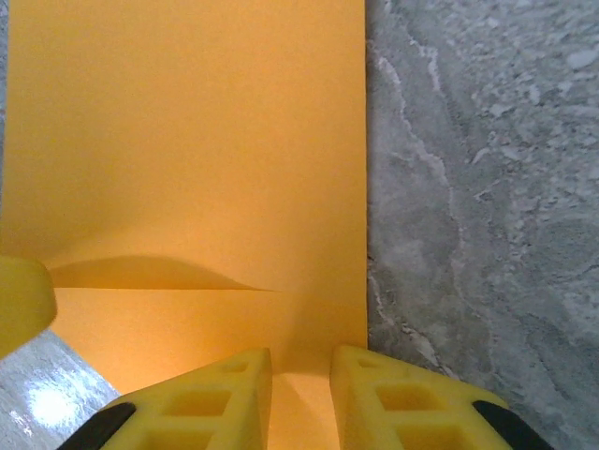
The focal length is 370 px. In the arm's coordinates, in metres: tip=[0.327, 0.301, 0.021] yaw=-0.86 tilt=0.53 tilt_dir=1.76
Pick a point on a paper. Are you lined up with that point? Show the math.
Paper: pixel (185, 147)
Going straight down, the gripper lands at: (305, 362)
Error right in the image ≈ -0.031 m
Error up in the image ≈ 0.054 m
Image right, in the arm's axes = (cos(yaw), sin(yaw)) = (cos(-0.86), sin(-0.86)) = (0.652, -0.758)
Image up, in the arm's axes = (-sin(yaw), cos(yaw)) = (0.758, 0.652)
Move = error right × image right + error up × image up = -0.031 × (0.652, -0.758) + 0.054 × (0.758, 0.652) = (0.021, 0.059) m
Goal = tip + move = (0.327, 0.301) + (0.021, 0.059) = (0.348, 0.360) m
Distance to move = √(0.021² + 0.059²) = 0.063 m
Lined up (within 0.02 m)? 0.063 ≥ 0.02, so no
